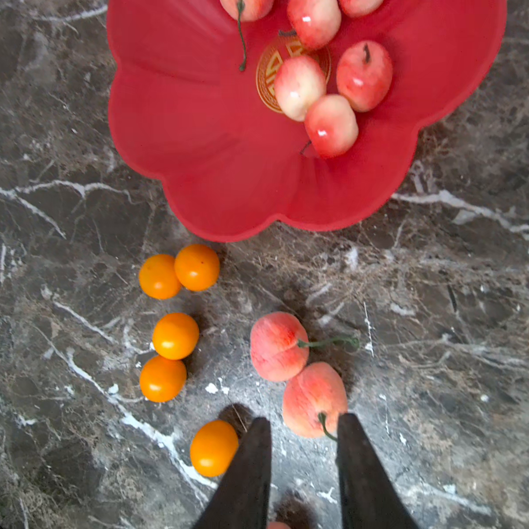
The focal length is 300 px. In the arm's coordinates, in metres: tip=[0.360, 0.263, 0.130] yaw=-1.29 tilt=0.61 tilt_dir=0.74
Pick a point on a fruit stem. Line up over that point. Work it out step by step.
Fruit stem: pixel (350, 340)
Where the gripper would land: (355, 353)
Offset right in the picture ≈ -0.003 m
Offset up in the picture ≈ 0.009 m
Picture right, in the arm's axes = (cos(yaw), sin(yaw)) = (cos(-1.29), sin(-1.29)) = (0.277, -0.961)
Picture up, in the arm's axes = (-sin(yaw), cos(yaw)) = (0.961, 0.277)
Move = offset right × picture right + offset up × picture up = -0.003 × (0.277, -0.961) + 0.009 × (0.961, 0.277) = (0.008, 0.005) m
Goal = tip + move = (0.360, 0.263) + (0.008, 0.005) = (0.368, 0.268) m
Distance to move = √(0.008² + 0.005²) = 0.009 m
Lined up before the move (within 0.02 m)? 0.009 < 0.02, so yes
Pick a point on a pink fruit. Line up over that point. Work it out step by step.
Pink fruit: pixel (324, 20)
Where the gripper would land: (355, 353)
Offset right in the picture ≈ -0.013 m
Offset up in the picture ≈ 0.200 m
Picture right, in the arm's axes = (cos(yaw), sin(yaw)) = (cos(-1.29), sin(-1.29)) = (0.277, -0.961)
Picture up, in the arm's axes = (-sin(yaw), cos(yaw)) = (0.961, 0.277)
Move = offset right × picture right + offset up × picture up = -0.013 × (0.277, -0.961) + 0.200 × (0.961, 0.277) = (0.189, 0.068) m
Goal = tip + move = (0.360, 0.263) + (0.189, 0.068) = (0.549, 0.331) m
Distance to move = √(0.189² + 0.068²) = 0.201 m
Lined up before the move (within 0.02 m)? 0.201 ≥ 0.02, so no
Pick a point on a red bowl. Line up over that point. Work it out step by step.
Red bowl: pixel (197, 131)
Where the gripper would land: (355, 353)
Offset right in the picture ≈ -0.120 m
Offset up in the picture ≈ 0.157 m
Picture right, in the arm's axes = (cos(yaw), sin(yaw)) = (cos(-1.29), sin(-1.29)) = (0.277, -0.961)
Picture up, in the arm's axes = (-sin(yaw), cos(yaw)) = (0.961, 0.277)
Move = offset right × picture right + offset up × picture up = -0.120 × (0.277, -0.961) + 0.157 × (0.961, 0.277) = (0.118, 0.159) m
Goal = tip + move = (0.360, 0.263) + (0.118, 0.159) = (0.478, 0.422) m
Distance to move = √(0.118² + 0.159²) = 0.198 m
Lined up before the move (within 0.02 m)? 0.198 ≥ 0.02, so no
